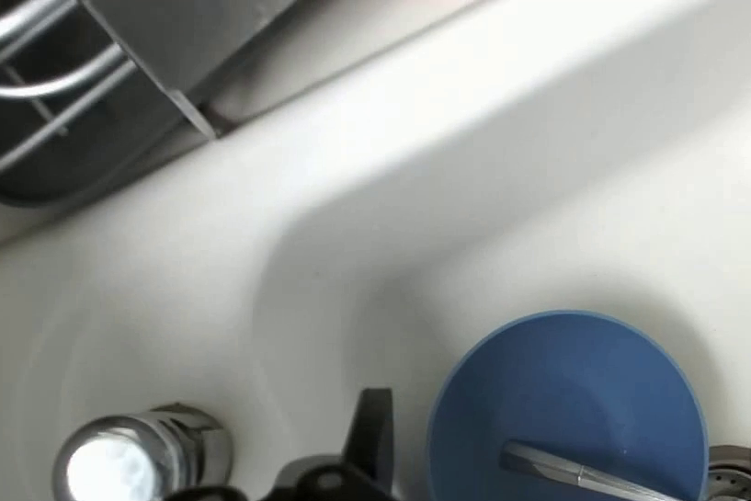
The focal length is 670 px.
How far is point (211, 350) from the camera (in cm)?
27.9
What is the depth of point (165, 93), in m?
0.232
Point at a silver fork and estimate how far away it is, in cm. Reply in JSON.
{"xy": [628, 487], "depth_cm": 43.8}
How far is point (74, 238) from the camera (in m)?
0.278
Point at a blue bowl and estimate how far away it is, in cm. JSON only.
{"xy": [574, 386], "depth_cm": 46.3}
